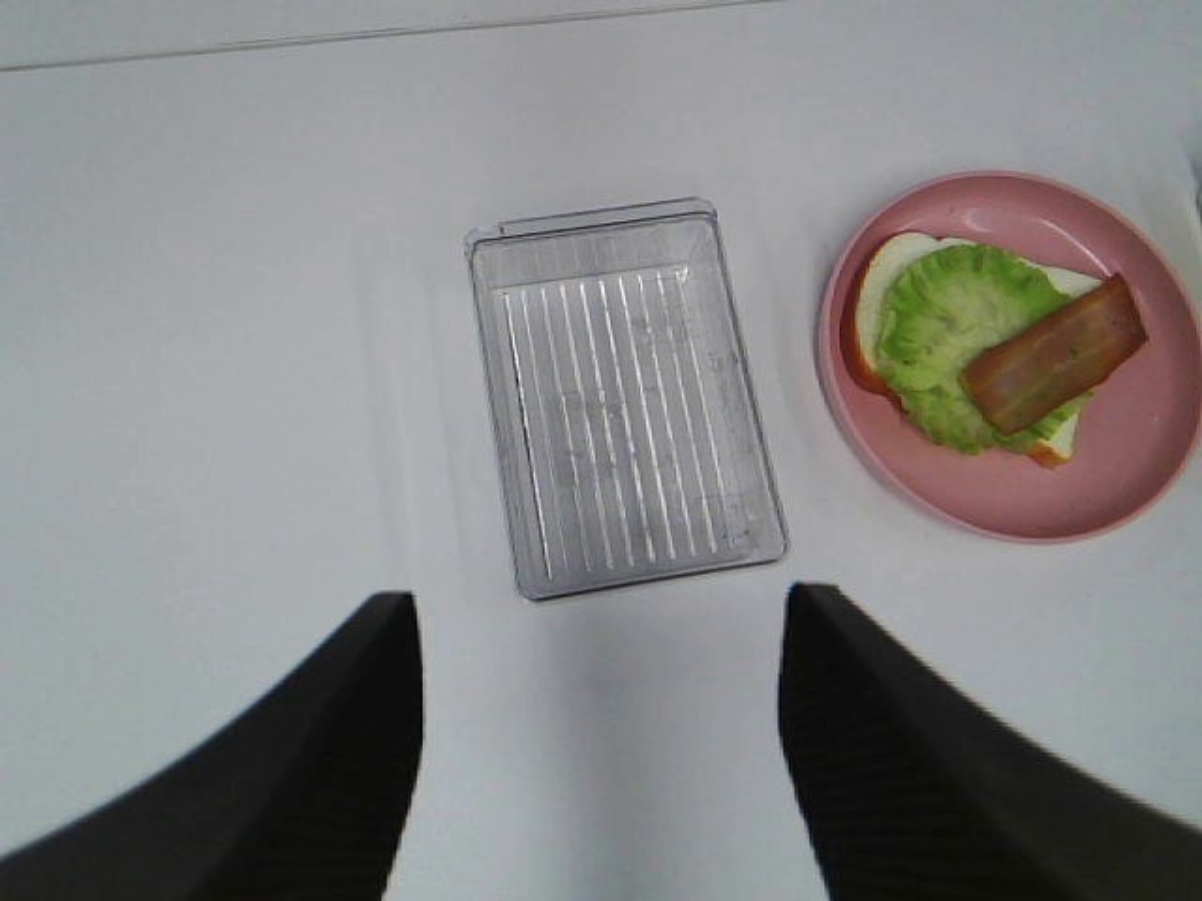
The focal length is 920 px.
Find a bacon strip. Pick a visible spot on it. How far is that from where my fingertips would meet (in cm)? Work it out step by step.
Where the fingertips would meet: pixel (597, 653), depth ≈ 12.1 cm
Bacon strip: pixel (1054, 361), depth ≈ 48.8 cm
Forward = object depth - fingertip depth = 48.8 - 12.1 = 36.7 cm
Right of the fingertips ≈ 23.9 cm
Down from the fingertips ≈ -5.7 cm
Distance = √(forward² + right² + down²) = √(36.7² + 23.9² + (-5.7)²) = 44.2 cm
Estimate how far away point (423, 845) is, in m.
0.44
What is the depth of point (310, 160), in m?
0.53
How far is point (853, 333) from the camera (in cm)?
49.9
